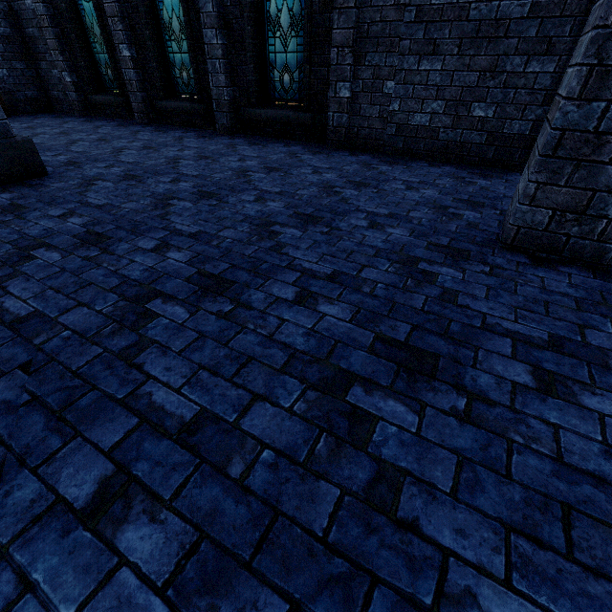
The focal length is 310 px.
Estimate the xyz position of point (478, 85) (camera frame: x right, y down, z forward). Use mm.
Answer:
(2701, -3450, 4789)

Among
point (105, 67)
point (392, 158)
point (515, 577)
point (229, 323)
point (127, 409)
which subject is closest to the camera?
point (515, 577)

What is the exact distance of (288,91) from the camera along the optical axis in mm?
6680

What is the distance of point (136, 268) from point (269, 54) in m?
6.43

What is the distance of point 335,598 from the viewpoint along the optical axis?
3.14 ft

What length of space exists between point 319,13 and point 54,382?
7.01 meters

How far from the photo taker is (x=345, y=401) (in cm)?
152

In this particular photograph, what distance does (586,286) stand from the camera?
2.38m

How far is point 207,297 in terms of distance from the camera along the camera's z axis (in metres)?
2.19

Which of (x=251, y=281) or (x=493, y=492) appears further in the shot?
(x=251, y=281)

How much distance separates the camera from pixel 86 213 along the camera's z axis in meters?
3.38

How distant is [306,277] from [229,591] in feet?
6.07

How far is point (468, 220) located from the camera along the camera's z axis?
3389 millimetres

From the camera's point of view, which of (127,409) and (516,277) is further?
(516,277)

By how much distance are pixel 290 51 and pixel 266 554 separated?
7.98 m

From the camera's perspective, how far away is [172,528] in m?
1.09

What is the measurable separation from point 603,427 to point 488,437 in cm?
57

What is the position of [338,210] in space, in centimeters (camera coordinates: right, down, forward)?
(38, -111, 356)

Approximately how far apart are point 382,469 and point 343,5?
6771 millimetres

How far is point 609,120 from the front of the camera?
2.12 m

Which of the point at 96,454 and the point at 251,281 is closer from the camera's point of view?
the point at 96,454

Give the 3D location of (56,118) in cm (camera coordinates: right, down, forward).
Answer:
(-754, -568, 926)

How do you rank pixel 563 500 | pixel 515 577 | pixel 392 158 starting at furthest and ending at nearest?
pixel 392 158
pixel 563 500
pixel 515 577
